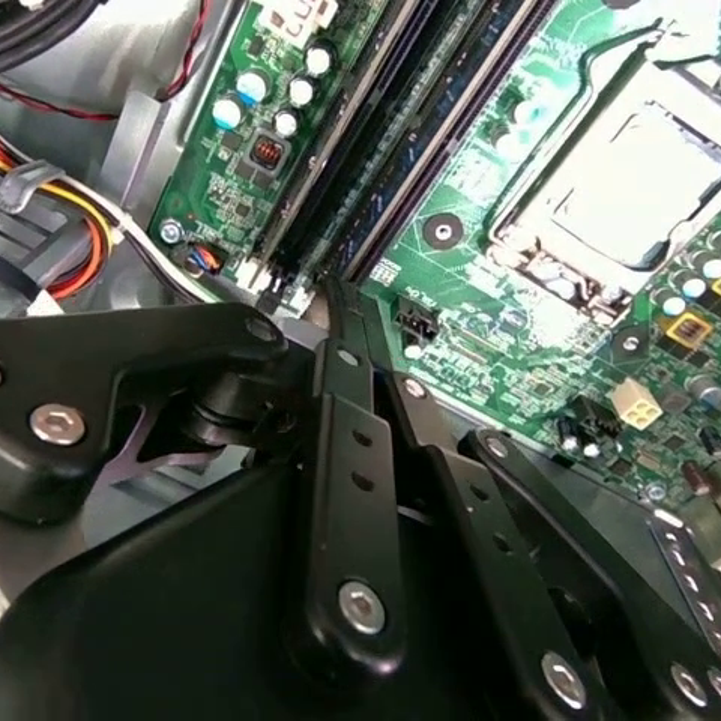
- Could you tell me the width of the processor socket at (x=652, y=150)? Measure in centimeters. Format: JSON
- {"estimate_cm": 5.3}
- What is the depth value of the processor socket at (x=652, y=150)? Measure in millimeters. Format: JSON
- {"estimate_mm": 160}
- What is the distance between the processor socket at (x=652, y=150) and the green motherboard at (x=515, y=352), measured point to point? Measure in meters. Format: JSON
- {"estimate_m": 0.073}
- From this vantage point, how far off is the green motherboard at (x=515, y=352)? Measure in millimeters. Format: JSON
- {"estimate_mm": 204}
